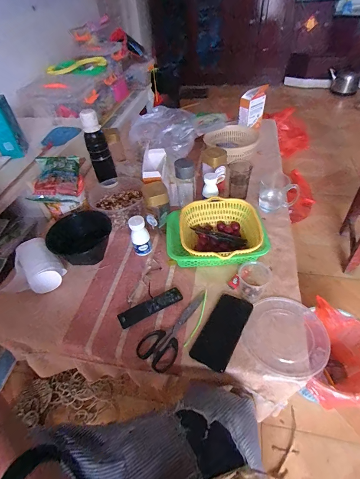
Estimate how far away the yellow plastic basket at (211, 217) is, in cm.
70.2
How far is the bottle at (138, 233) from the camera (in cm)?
70.2
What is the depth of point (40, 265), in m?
0.64
